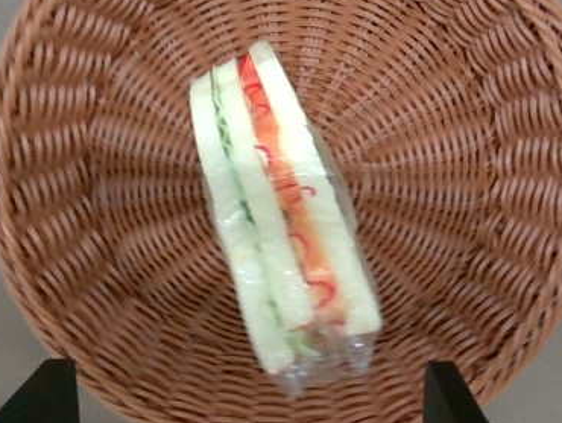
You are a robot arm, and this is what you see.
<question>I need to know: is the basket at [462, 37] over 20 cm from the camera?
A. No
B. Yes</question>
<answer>B</answer>
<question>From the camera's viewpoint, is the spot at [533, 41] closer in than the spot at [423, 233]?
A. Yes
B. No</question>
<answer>A</answer>
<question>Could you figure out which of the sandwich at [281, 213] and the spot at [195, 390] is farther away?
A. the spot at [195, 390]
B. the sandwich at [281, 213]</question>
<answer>A</answer>
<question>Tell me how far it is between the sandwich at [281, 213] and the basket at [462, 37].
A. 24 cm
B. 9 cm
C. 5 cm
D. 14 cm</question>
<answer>D</answer>
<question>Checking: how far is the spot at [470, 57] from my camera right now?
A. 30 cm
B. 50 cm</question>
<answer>A</answer>
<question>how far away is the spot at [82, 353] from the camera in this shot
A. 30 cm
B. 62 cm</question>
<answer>A</answer>
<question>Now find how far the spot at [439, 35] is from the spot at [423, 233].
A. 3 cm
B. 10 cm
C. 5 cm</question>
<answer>B</answer>
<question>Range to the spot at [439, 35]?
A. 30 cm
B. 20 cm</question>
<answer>A</answer>
